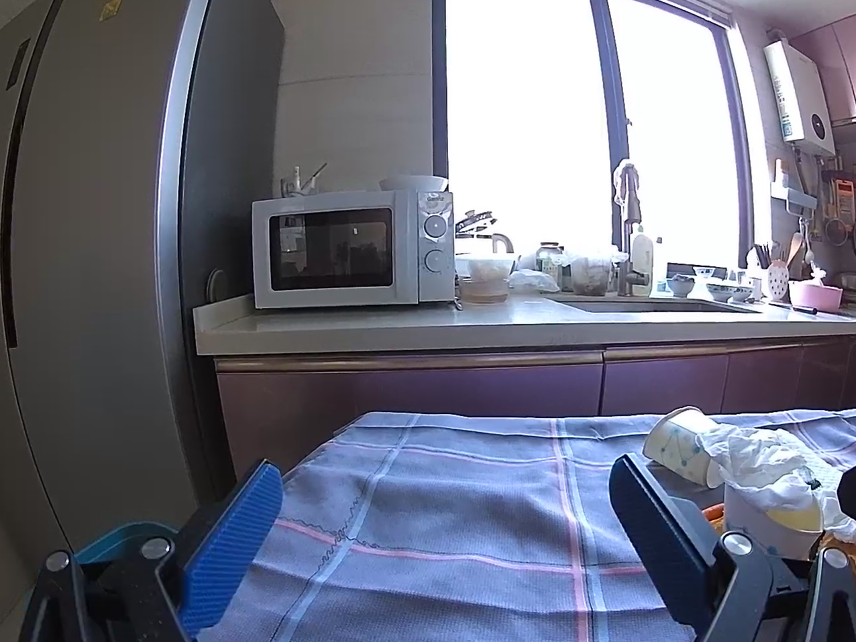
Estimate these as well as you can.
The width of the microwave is 241 mm.
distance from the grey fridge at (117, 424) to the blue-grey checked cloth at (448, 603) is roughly 703 mm
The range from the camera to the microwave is 835 mm.
